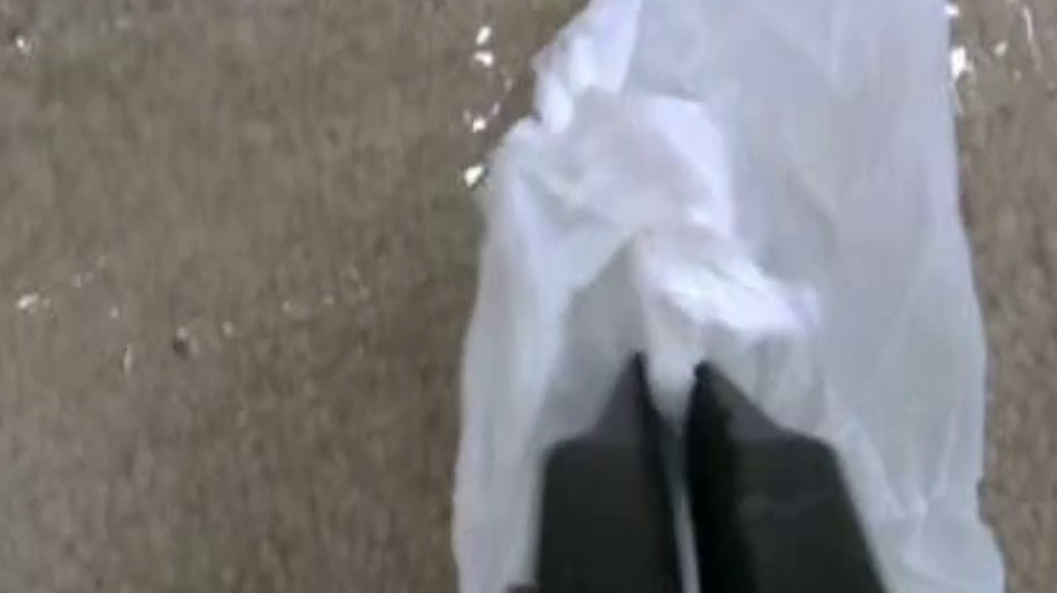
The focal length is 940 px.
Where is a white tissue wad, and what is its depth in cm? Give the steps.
Pixel: (726, 178)
Opposite edges: (484, 239), (965, 237)
Apparent span = sqrt((965 - 484)^2 + (239 - 237)^2) = 481 px
Real span ≈ 7.4 cm
Depth = focal length * real span / apparent span = 940 * 7.4 / 481 = 14.5 cm
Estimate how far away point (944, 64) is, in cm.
14.8
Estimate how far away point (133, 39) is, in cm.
13.8
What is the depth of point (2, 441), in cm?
12.9
